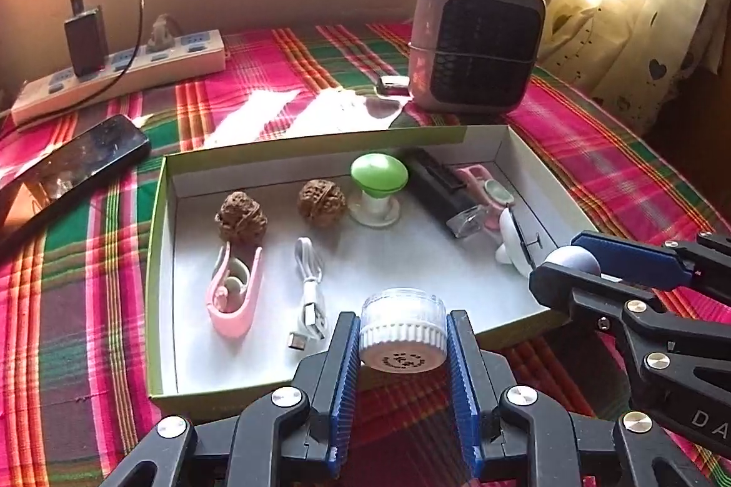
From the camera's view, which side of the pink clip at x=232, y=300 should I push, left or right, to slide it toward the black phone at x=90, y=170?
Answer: Right.
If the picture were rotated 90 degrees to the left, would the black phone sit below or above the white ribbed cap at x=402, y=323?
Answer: Below.
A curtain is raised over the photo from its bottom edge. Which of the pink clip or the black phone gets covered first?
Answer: The pink clip.
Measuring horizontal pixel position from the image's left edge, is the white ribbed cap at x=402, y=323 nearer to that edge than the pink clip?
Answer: No.
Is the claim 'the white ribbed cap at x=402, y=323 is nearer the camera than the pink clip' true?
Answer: Yes.
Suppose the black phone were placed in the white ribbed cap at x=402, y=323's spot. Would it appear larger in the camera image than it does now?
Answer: Yes.
